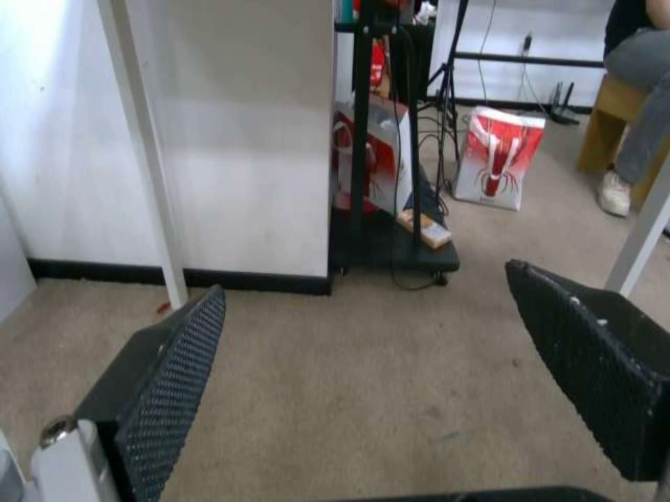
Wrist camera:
depth order the spot at (x=112, y=414) vs the spot at (x=70, y=338) - farther:
spot at (x=70, y=338)
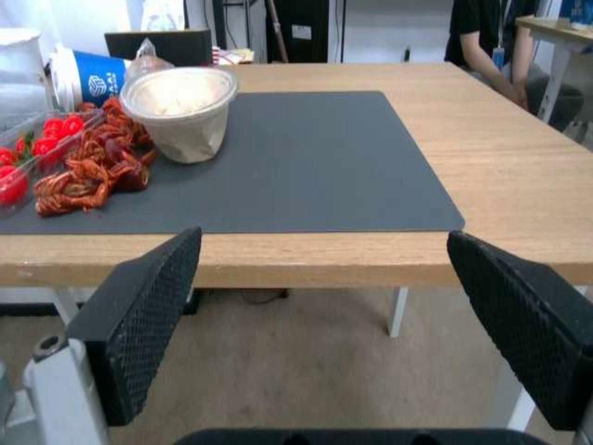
depth order the spot at (x=227, y=367) vs the spot at (x=543, y=257) - farther:
spot at (x=227, y=367)
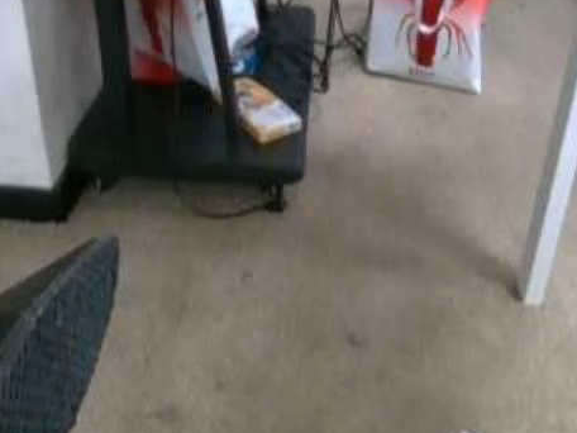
depth order the spot at (x=404, y=91) vs the spot at (x=210, y=36) - farther:
spot at (x=404, y=91)
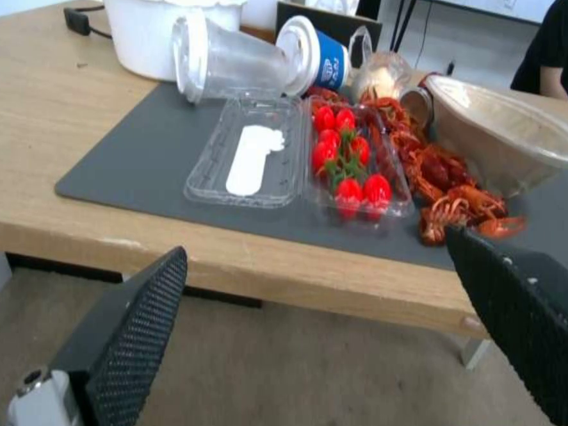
depth order the spot at (x=317, y=273) vs the spot at (x=459, y=29) - farther:
spot at (x=459, y=29)
